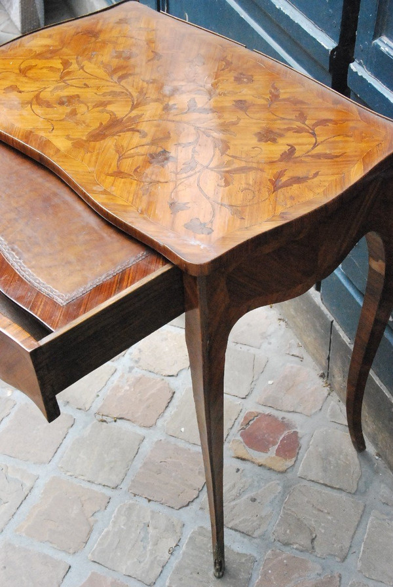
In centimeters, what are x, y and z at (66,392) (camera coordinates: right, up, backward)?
(-38, -29, -187)

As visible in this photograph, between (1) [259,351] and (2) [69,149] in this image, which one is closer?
(2) [69,149]

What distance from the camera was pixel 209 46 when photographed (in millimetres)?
1406

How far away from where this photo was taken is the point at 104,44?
145 cm

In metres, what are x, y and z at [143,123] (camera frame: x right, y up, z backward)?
(-0.10, 0.31, -1.19)

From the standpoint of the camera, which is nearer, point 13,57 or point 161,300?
point 161,300

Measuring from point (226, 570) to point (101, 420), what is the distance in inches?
21.3

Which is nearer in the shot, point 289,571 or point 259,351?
point 289,571

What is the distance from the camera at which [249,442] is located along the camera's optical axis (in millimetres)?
1700

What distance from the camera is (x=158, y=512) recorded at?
1.56 metres

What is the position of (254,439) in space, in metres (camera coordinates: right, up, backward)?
(0.15, -0.39, -1.71)

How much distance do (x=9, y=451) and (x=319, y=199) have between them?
3.76 feet

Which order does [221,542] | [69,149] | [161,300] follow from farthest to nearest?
[221,542] > [69,149] > [161,300]

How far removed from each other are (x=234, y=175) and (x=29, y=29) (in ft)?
8.38

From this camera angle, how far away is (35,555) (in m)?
1.49

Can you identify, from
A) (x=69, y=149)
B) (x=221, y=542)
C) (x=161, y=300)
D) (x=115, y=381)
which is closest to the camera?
(x=161, y=300)

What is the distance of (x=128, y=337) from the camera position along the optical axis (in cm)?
96

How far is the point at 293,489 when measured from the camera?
159cm

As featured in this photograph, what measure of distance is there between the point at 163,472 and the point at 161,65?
3.20 feet

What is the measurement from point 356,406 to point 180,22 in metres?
1.01

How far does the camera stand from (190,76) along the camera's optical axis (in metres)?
1.32

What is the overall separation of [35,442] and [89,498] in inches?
9.5

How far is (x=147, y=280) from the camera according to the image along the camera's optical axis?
914mm
